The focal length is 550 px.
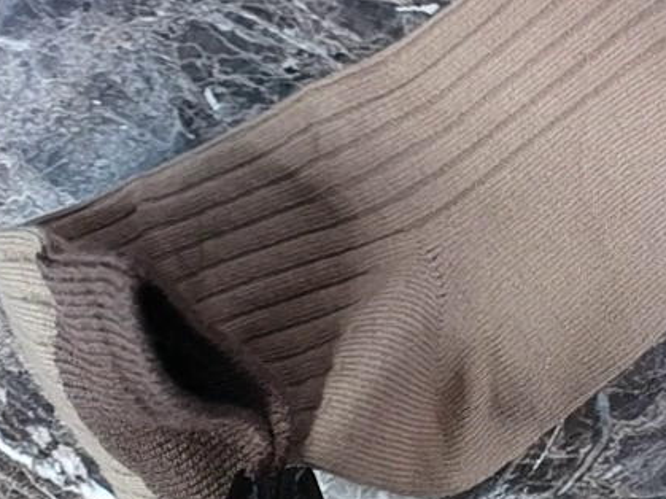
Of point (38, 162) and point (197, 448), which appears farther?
point (38, 162)

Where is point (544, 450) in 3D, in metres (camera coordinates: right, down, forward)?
(0.046, 0.043, 0.107)

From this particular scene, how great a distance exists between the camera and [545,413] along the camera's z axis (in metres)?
0.103

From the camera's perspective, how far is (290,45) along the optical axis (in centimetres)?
11.2

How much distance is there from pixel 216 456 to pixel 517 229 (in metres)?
0.070

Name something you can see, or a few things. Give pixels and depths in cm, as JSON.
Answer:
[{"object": "tan sock", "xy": [458, 242], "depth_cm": 10.4}]

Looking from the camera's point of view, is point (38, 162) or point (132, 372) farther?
point (38, 162)

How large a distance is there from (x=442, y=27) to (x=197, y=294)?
7.6 cm

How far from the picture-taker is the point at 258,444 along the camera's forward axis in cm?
9.2

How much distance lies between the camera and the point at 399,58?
10.5 centimetres

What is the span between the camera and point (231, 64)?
116mm

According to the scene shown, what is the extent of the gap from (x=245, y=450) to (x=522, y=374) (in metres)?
0.055

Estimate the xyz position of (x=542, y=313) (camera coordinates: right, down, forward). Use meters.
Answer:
(0.041, 0.012, 0.100)

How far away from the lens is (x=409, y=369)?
0.336 ft

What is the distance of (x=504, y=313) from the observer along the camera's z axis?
0.102m

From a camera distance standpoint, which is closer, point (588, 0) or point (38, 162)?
point (588, 0)

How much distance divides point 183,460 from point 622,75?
0.355 feet

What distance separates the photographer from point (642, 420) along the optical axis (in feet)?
0.329
